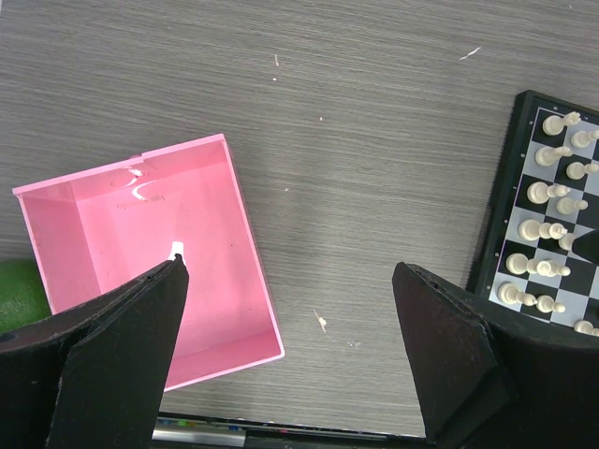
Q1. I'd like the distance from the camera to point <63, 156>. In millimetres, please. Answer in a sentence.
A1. I'd say 321 millimetres.

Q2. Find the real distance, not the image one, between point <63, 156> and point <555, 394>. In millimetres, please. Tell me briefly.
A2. About 373 millimetres.

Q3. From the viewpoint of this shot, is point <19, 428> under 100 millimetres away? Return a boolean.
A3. true

